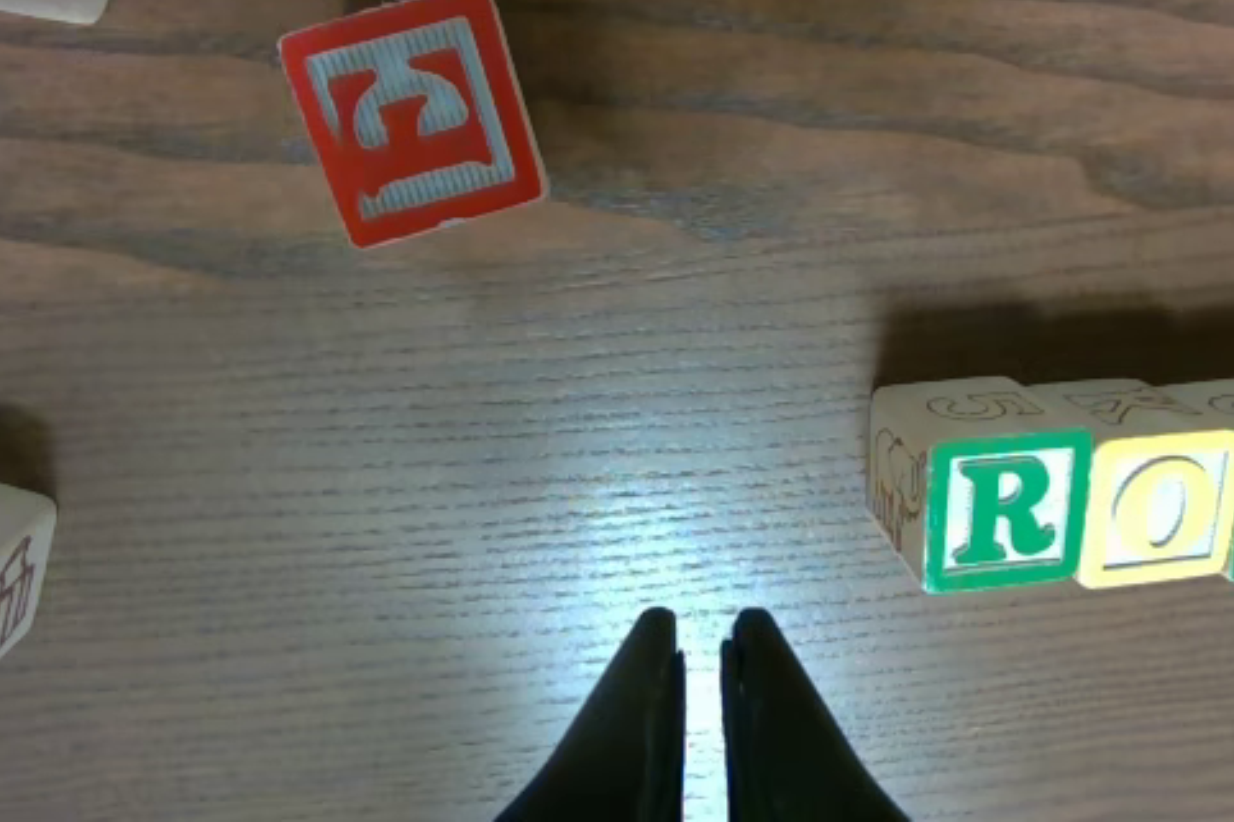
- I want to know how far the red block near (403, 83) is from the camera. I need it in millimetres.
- 112 mm
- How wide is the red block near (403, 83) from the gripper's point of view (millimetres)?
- 28 mm
